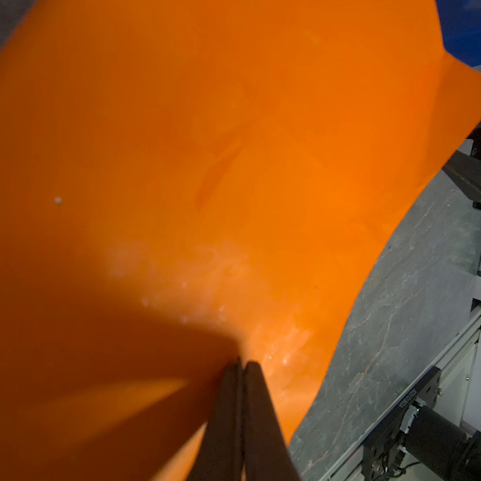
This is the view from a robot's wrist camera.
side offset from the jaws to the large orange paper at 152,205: Left: 0.7 inches
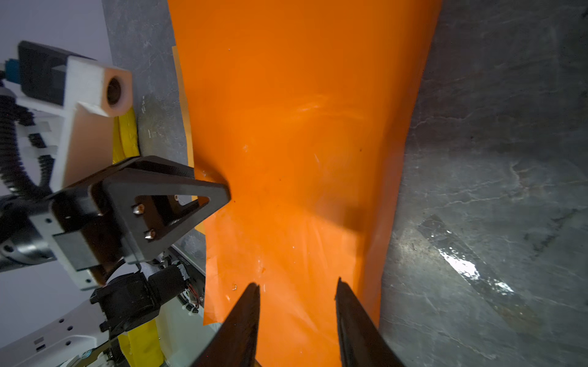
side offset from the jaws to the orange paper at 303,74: Right: 0.2 inches
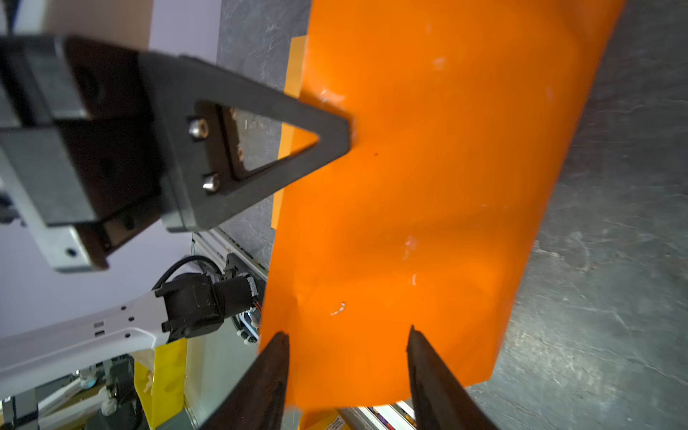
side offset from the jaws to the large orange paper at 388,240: Right: 1.0 inches
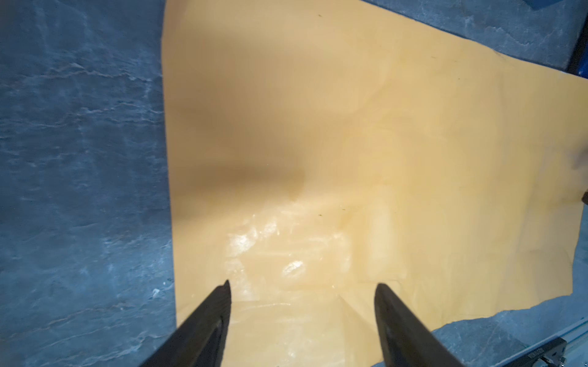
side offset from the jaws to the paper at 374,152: Right: 2.6 inches
